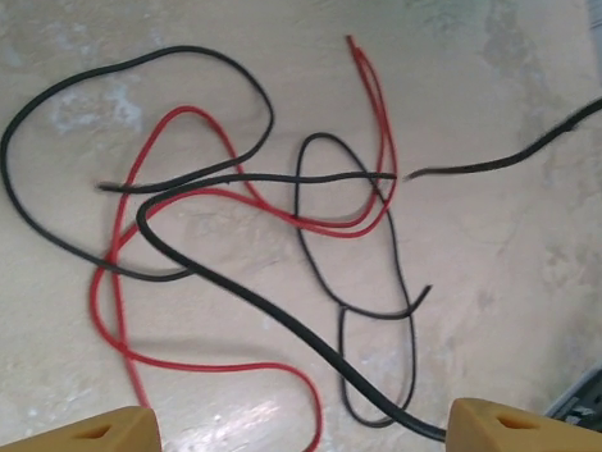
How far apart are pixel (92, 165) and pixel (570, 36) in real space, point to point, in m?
0.536 m
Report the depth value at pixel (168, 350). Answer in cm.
24.2 cm
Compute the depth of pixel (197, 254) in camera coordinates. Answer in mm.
257 mm
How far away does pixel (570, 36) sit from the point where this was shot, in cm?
55.0 cm
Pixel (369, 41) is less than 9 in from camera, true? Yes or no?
No
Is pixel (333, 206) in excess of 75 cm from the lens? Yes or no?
No
